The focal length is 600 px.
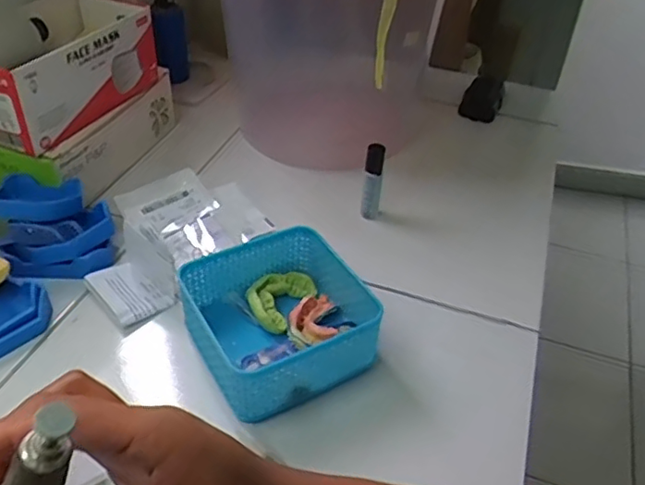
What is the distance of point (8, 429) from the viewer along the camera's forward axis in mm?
220

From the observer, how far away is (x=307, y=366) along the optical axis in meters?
0.448

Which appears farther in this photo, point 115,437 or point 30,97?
point 30,97

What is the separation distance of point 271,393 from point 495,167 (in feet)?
1.646

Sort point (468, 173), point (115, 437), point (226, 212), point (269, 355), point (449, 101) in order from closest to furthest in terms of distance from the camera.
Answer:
point (115, 437)
point (269, 355)
point (226, 212)
point (468, 173)
point (449, 101)

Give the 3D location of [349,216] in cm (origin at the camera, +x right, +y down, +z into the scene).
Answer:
(3.0, -2.9, 66.6)

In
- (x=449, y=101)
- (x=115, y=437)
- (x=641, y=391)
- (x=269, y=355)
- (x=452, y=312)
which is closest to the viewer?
(x=115, y=437)

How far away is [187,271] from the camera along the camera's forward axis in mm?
503

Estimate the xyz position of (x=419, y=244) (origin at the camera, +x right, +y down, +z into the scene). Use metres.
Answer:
(0.108, 0.003, 0.674)

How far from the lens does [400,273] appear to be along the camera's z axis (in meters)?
0.702

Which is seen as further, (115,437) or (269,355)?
(269,355)

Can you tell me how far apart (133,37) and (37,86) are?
0.138 meters

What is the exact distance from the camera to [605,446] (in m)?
1.835

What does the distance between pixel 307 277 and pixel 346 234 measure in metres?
0.154

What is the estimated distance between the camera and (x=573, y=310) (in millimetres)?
1812

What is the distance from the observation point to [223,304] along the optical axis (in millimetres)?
533

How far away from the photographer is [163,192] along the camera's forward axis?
0.630 meters

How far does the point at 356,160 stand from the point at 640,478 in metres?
1.651

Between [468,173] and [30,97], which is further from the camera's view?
[468,173]

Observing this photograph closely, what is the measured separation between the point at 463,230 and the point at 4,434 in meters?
0.543

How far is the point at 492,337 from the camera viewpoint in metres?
0.553

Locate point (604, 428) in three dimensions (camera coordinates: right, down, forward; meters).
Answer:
(0.839, 0.550, 1.793)

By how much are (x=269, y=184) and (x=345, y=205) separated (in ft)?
0.409
